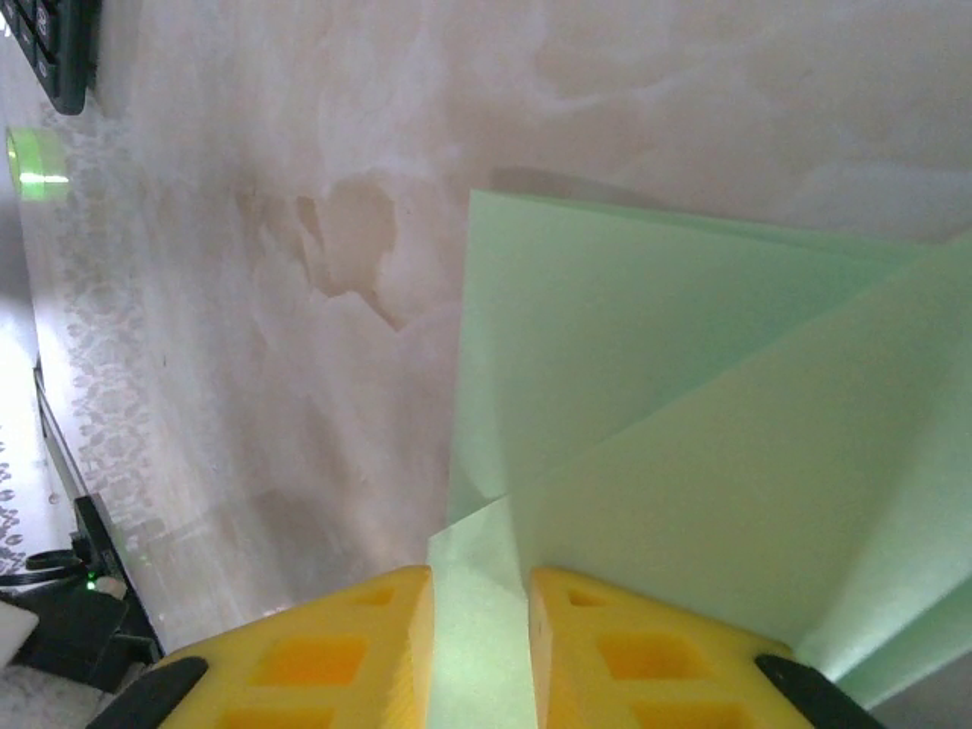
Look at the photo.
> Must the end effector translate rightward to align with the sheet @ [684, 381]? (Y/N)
Y
